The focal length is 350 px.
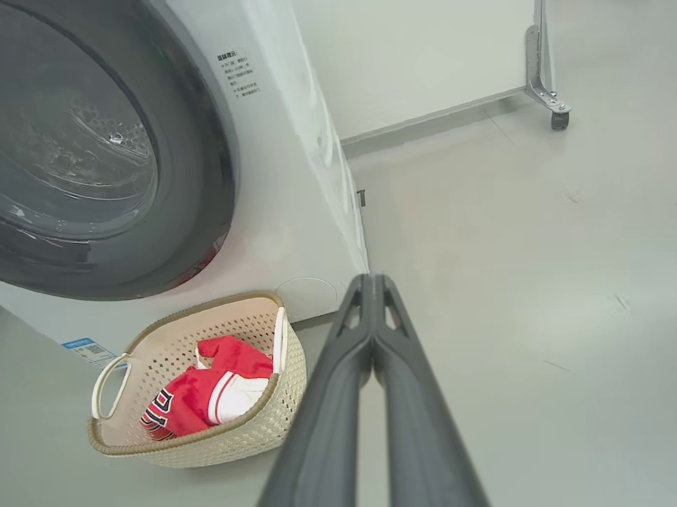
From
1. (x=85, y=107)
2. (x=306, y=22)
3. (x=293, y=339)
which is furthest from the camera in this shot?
(x=306, y=22)

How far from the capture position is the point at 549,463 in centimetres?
36.4

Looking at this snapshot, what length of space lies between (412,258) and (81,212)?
1.686 ft

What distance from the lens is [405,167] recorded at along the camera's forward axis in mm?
899

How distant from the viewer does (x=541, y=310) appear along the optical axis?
1.628ft

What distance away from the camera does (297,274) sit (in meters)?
0.522

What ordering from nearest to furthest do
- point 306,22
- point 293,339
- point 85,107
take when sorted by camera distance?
point 85,107
point 293,339
point 306,22

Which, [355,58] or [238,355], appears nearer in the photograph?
[238,355]

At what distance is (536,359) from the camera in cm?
44.8

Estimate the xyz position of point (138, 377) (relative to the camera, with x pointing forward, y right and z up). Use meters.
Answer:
(0.524, -0.297, -0.184)

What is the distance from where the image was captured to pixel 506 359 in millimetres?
460

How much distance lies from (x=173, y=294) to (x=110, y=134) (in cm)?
24.1

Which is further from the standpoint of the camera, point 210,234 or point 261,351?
point 261,351

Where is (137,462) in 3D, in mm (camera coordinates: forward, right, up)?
(526, -304, -316)

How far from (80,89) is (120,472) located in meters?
0.525

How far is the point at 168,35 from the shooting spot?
295mm

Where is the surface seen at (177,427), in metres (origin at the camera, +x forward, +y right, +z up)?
(0.418, -0.192, -0.207)

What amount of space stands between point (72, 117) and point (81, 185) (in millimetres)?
90

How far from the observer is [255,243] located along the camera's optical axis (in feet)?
1.567

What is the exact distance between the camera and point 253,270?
509 millimetres

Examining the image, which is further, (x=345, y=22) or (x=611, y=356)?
(x=345, y=22)

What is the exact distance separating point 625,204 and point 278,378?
64.5 centimetres

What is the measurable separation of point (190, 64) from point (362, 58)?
633 millimetres
